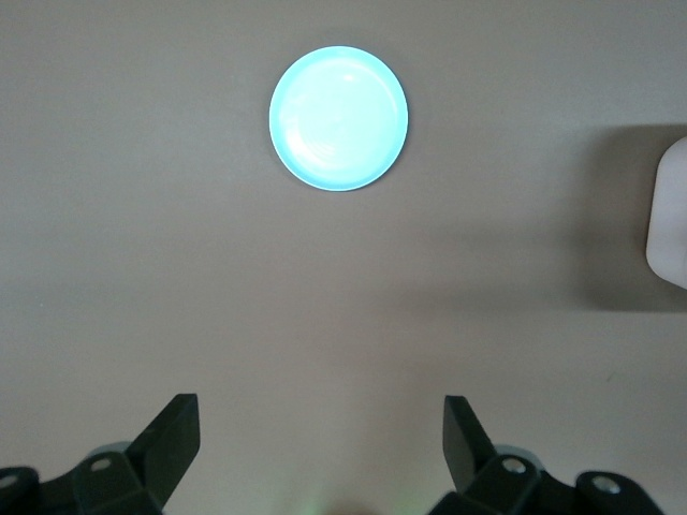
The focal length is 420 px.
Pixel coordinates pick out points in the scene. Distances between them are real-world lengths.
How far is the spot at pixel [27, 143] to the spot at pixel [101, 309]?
26.4 cm
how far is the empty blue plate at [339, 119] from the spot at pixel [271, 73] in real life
11.3 cm
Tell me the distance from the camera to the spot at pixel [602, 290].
59.5 cm
